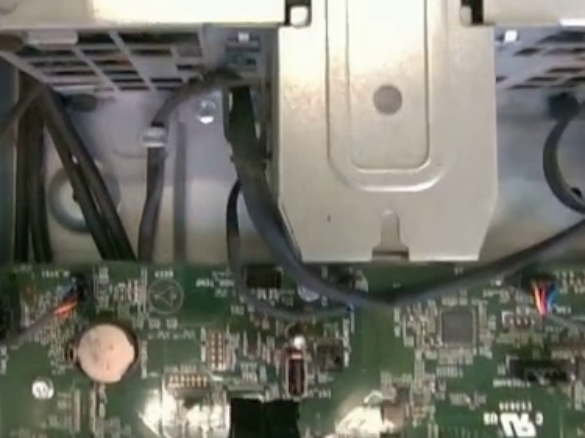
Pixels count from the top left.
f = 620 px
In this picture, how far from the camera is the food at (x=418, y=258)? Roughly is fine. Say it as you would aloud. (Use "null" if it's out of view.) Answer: null
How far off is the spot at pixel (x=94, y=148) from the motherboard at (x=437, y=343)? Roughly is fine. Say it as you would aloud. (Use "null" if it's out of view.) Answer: fourteen centimetres
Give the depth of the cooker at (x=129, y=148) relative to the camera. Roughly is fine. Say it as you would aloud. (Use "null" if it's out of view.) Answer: null
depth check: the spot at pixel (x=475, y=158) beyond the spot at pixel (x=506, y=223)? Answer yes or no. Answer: no
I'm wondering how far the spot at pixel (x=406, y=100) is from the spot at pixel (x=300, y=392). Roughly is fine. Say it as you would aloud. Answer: eleven centimetres
